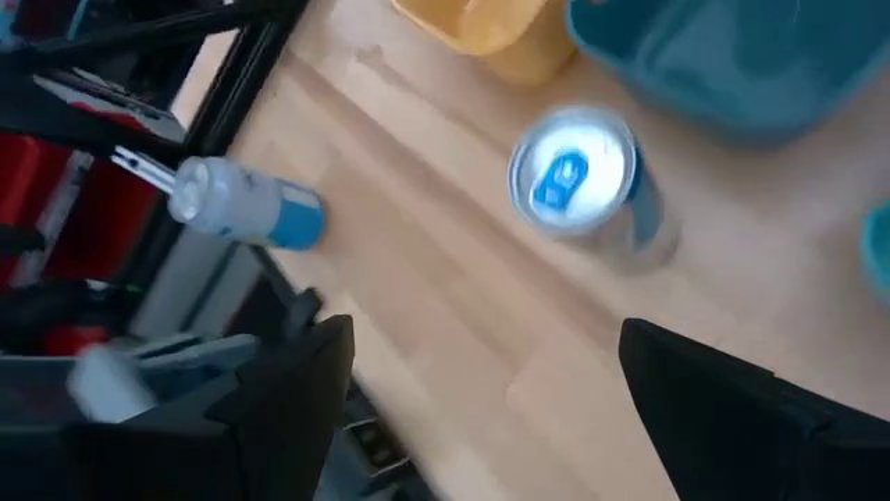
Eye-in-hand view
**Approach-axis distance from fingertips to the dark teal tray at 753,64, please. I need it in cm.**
19.0

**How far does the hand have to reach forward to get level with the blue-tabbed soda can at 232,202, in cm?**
25.6

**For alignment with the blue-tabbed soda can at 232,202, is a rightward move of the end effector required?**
no

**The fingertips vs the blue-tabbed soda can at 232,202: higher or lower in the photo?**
lower

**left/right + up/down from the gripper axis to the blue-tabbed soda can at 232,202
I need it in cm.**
18.2 left; 3.3 down

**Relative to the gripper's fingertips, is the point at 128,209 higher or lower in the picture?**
higher

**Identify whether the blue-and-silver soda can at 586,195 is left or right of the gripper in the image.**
right

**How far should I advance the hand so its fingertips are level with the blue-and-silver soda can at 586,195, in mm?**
75

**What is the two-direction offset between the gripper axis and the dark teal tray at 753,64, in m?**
0.169 right; 0.067 up

